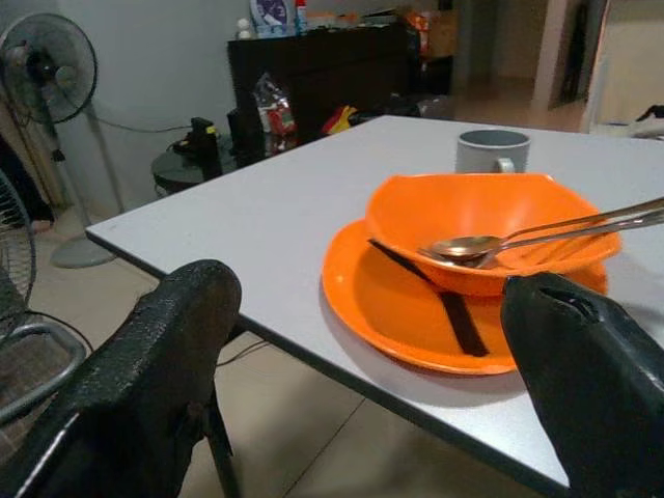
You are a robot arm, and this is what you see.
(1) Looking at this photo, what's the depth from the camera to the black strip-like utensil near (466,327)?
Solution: 30.6 centimetres.
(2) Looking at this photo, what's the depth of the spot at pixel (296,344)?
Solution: 30.8 centimetres.
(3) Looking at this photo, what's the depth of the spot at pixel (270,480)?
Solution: 91.4 centimetres.
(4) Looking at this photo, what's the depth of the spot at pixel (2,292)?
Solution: 81.5 centimetres.
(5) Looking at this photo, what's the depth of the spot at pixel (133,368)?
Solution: 6.1 centimetres.
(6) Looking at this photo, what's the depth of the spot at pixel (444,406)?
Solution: 25.2 centimetres.
